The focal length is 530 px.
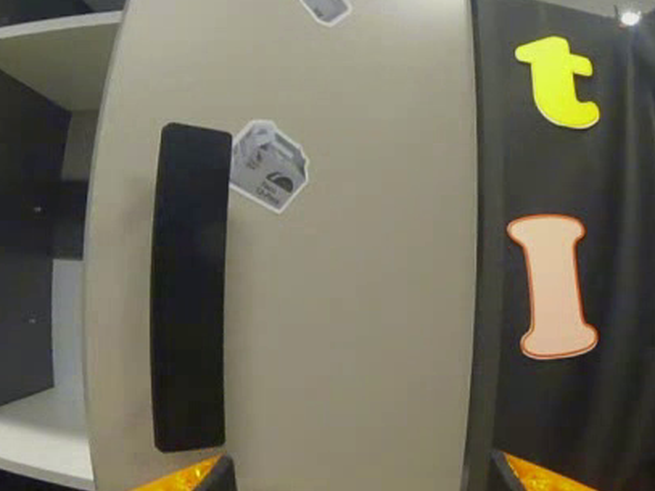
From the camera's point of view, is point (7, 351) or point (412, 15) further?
point (7, 351)

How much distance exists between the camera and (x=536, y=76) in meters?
1.04

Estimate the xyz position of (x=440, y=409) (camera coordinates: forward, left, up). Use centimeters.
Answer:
(34.4, -8.0, -13.5)

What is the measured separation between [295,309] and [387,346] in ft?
0.23

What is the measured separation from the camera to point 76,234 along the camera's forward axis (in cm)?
67.3

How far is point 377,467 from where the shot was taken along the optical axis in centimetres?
33.9

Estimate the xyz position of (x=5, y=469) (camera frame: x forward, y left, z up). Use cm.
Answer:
(36.7, 30.7, -23.7)

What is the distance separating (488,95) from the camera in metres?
0.36

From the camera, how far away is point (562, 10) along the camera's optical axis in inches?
43.35

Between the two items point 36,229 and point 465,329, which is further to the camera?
point 36,229

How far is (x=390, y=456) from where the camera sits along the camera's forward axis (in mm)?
340

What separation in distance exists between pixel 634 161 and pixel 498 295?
895 millimetres

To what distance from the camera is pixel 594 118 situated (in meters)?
1.03

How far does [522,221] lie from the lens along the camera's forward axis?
3.128 feet

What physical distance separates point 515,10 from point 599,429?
112.7cm

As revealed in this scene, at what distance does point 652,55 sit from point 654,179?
0.37m

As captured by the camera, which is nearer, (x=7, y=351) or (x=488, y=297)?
(x=488, y=297)
